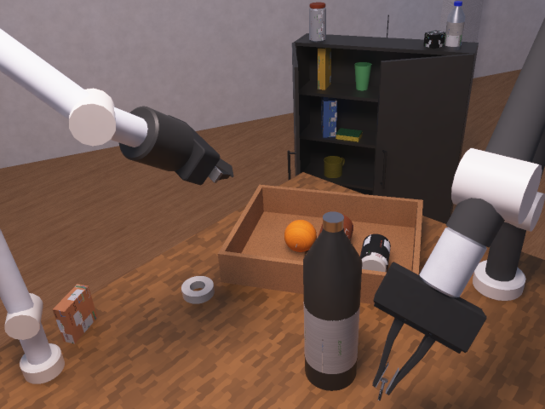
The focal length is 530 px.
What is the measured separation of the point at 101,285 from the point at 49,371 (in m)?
1.42

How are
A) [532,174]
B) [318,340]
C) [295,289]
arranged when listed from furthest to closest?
[295,289], [318,340], [532,174]

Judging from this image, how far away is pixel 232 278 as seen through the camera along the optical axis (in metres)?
1.10

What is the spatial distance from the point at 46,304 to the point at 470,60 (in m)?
1.94

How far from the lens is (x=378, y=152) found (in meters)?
2.12

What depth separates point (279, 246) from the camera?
3.994 ft

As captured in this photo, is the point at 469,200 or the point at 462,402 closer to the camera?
the point at 469,200

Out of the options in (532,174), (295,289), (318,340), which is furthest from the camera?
(295,289)

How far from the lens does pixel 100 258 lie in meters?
2.44

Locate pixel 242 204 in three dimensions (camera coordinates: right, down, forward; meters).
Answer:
(-0.161, 0.002, 2.795)

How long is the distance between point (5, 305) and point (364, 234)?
76.7 centimetres

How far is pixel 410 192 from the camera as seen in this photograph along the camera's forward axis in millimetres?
2239

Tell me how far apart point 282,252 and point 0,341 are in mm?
1394

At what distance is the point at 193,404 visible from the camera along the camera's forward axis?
0.86 m

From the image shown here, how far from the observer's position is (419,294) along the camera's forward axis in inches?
25.16

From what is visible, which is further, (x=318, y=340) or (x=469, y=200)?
(x=318, y=340)

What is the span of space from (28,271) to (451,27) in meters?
2.06

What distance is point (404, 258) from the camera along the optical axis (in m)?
1.16

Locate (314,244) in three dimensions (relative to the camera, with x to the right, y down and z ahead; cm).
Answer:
(6.2, 5.8, 76.9)

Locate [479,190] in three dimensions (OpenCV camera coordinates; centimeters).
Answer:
(24.1, -1.6, 61.1)

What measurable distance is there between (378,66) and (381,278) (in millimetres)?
1520

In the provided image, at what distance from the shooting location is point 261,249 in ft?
3.98

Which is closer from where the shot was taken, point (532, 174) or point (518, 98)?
point (532, 174)
